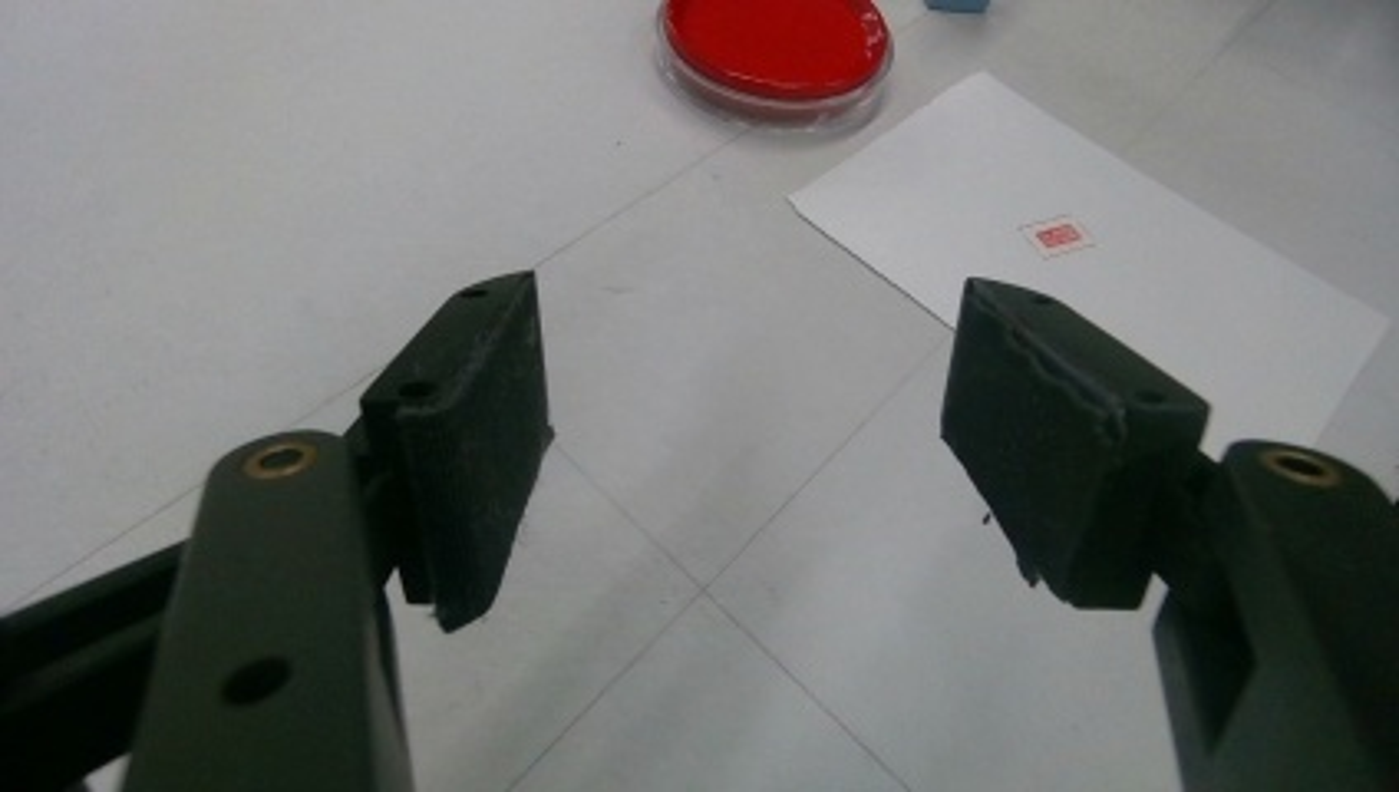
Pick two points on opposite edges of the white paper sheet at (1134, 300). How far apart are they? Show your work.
Physical span ≈ 14.9 cm
Edge pixels: (876, 143), (1329, 420)
Apparent span = √((1329 − 876)² + (420 − 143)²) = 531 px
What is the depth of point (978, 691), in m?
0.146
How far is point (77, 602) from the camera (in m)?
0.067
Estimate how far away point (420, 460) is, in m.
0.077
